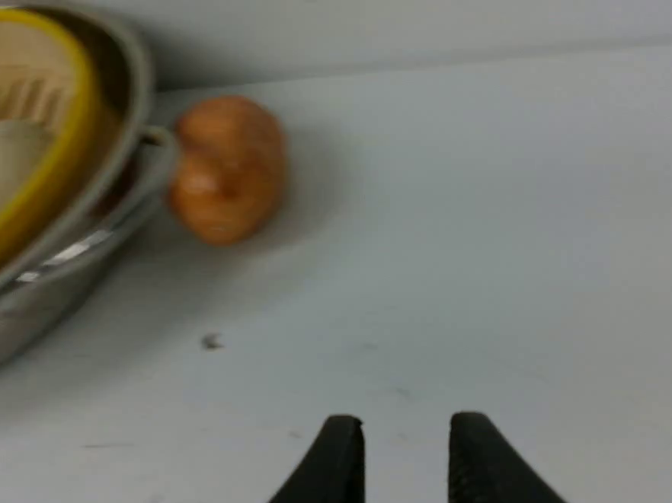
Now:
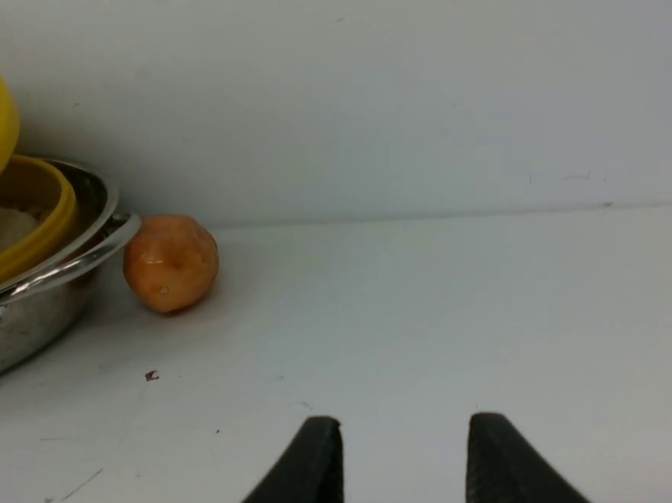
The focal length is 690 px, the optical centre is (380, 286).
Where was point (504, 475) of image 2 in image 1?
on the gripper
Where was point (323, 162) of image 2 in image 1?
out of view
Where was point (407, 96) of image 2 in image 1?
out of view
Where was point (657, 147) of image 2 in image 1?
out of view
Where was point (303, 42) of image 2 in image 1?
out of view
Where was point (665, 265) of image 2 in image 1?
out of view
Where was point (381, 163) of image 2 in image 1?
out of view
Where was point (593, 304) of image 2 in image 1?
out of view
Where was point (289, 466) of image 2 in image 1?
on the gripper
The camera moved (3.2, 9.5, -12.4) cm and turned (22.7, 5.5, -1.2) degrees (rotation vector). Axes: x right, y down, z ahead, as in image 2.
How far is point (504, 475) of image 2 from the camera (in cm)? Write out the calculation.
Match in image 1: it moves with the camera, so can't triangulate
Depth ~ 9.2 cm
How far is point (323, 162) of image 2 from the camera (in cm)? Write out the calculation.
Match in image 1: out of view, so can't triangulate
Depth ~ 54.2 cm
